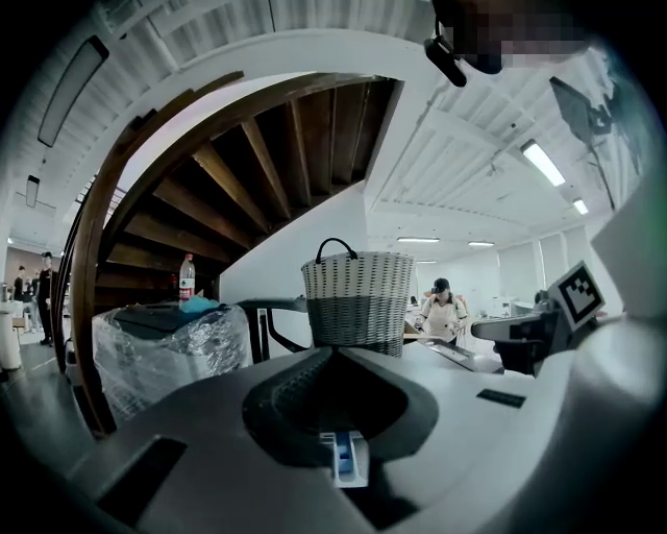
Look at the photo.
By what amount is the surface at [275, 229] deeper than the surface at [205, 358]? Use m. Round it.
=> 1.3 m
Pick the nearer of the surface at [265, 289] and the surface at [254, 347].
=> the surface at [254, 347]
The surface at [434, 144] is how far from the camera? Use m. Round it.
=> 1.3 m
What's the distance from my viewpoint to the surface at [344, 225]? Use m. Round it.
=> 1.8 m
How far apart, point to point, are the surface at [254, 347] and the surface at [278, 277]? Use m. Round it.
=> 0.8 m
